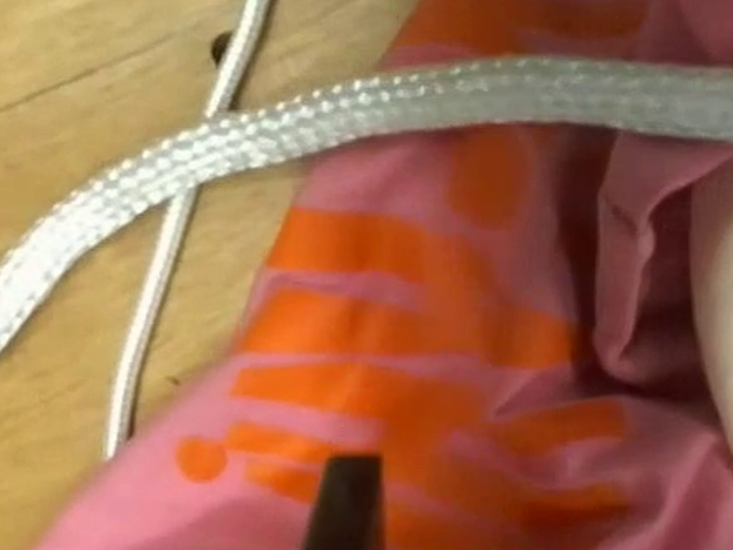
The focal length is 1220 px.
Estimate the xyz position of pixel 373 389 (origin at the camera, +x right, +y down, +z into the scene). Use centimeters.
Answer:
(0.2, 2.7, 28.7)

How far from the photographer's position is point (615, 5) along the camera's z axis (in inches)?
10.18

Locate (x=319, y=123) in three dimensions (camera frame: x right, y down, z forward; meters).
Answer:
(-0.010, -0.033, 0.275)

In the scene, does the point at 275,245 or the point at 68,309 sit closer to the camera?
the point at 275,245

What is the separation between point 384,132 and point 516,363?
5.9cm

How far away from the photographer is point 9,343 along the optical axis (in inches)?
12.65

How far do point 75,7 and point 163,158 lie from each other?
0.048 metres

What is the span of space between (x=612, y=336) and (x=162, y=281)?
4.81 inches

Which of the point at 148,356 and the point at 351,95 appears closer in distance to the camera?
the point at 351,95

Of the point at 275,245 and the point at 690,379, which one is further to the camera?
the point at 275,245

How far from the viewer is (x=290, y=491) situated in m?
0.299

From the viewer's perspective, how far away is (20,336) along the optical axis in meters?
0.322

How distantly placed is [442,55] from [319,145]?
3.4 centimetres

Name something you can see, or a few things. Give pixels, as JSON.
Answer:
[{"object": "thick white rope", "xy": [479, 92]}]

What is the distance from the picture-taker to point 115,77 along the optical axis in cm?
31.1

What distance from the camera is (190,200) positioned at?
1.015ft

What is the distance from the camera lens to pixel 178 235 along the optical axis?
12.27 inches

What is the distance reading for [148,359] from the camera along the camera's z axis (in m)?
0.318
